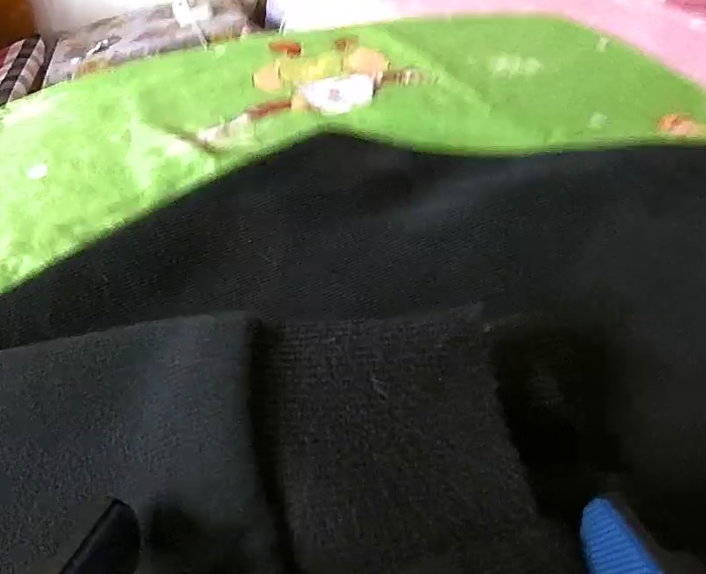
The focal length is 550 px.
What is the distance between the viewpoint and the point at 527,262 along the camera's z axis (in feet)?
0.609

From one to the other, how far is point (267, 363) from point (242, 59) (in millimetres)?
339

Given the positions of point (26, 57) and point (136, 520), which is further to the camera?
point (26, 57)

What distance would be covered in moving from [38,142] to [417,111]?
24.8cm

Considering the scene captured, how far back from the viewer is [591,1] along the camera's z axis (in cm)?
94.7

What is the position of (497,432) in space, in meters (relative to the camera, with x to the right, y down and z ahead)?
(0.031, 0.031, 0.112)

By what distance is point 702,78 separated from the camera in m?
0.672

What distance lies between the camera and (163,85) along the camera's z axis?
362mm

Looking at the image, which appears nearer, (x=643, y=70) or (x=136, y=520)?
(x=136, y=520)

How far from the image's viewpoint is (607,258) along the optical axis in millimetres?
188

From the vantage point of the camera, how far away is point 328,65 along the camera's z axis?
1.215 feet

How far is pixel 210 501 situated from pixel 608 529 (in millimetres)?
76

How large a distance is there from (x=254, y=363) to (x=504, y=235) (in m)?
0.114

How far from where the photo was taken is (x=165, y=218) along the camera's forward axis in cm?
19.3

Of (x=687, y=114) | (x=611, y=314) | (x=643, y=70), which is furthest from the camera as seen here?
(x=643, y=70)

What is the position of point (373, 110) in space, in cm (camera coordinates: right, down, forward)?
(1.2, -10.5, 31.3)

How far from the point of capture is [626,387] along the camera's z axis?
0.152 meters

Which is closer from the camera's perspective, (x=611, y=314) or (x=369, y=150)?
(x=611, y=314)

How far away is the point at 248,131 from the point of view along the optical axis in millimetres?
298

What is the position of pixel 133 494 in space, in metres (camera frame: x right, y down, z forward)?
(-0.045, 0.041, 0.098)

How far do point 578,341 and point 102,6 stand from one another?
154.3cm

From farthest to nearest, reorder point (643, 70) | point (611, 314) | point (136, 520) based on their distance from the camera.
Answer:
point (643, 70)
point (611, 314)
point (136, 520)

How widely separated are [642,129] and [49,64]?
4.182 feet
